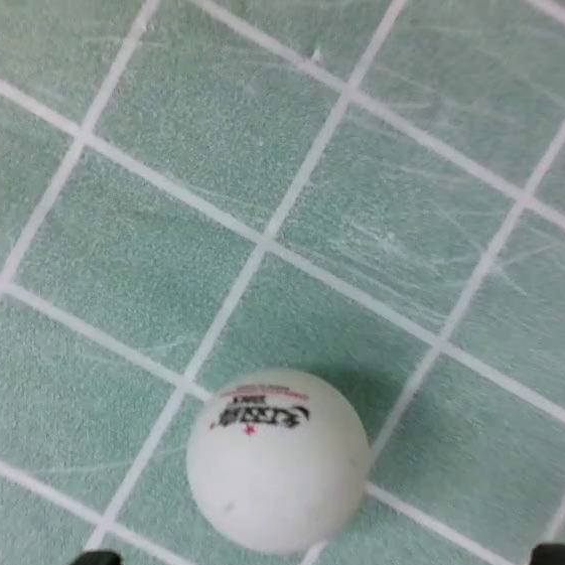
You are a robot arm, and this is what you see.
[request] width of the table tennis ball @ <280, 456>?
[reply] approx. 1.5 in
